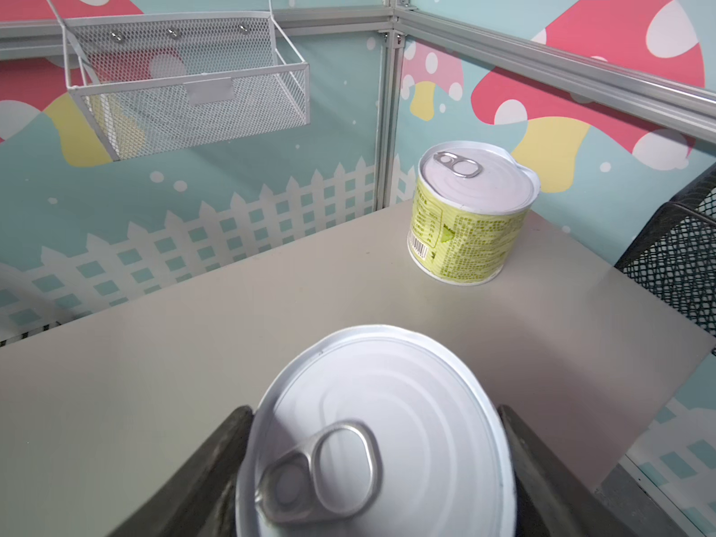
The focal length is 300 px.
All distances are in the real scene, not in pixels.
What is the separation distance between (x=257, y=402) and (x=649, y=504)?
582 mm

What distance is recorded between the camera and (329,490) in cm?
8.3

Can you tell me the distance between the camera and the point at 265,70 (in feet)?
1.194

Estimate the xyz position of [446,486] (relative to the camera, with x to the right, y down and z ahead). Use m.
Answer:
(0.023, 0.053, 0.080)

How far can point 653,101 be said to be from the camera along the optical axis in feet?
0.926

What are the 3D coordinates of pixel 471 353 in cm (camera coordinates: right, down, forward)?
(6.7, 4.6, 17.4)

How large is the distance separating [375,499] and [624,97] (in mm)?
417

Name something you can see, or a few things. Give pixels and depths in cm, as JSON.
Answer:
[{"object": "green-labelled round can", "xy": [463, 232], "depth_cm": 17.4}]

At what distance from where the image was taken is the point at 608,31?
0.312 m

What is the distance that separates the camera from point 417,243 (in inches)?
8.25

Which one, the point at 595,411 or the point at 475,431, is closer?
the point at 475,431

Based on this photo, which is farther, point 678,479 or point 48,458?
point 678,479

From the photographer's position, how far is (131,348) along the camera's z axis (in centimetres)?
17.8

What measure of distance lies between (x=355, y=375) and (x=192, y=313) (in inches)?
5.38

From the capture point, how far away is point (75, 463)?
0.143 metres

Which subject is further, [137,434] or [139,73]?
[139,73]

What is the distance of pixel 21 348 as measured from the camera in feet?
0.580
